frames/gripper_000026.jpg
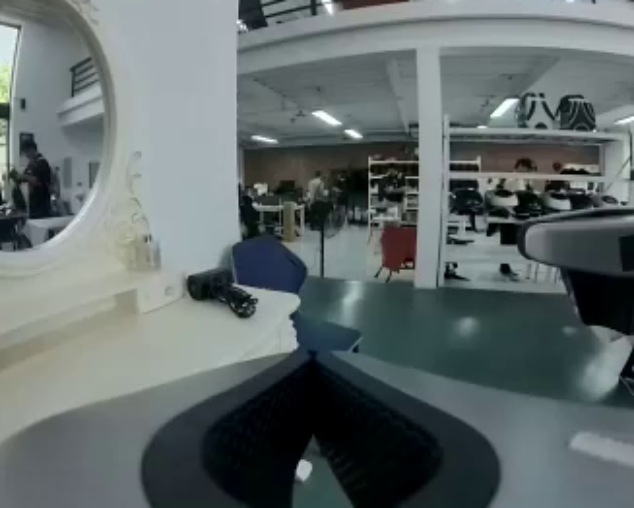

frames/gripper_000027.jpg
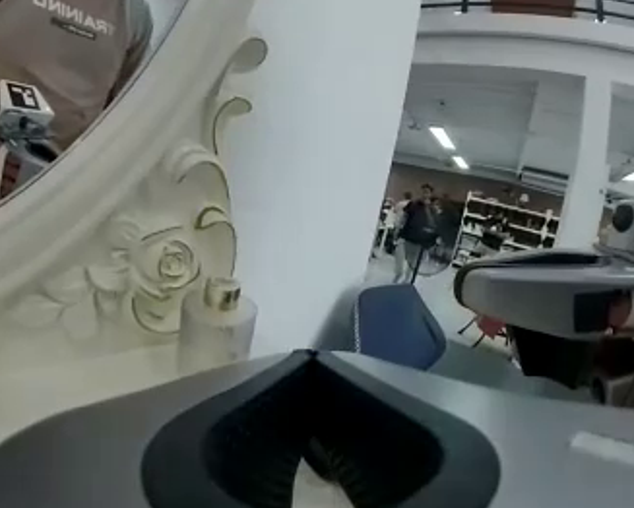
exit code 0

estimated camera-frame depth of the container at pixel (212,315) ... 0.23 m
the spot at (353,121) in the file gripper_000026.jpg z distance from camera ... 4.22 m
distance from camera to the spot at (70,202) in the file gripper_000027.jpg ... 0.16 m
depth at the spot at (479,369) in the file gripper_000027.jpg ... 2.06 m
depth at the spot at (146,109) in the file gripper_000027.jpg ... 0.18 m
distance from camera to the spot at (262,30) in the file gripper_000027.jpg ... 0.28 m
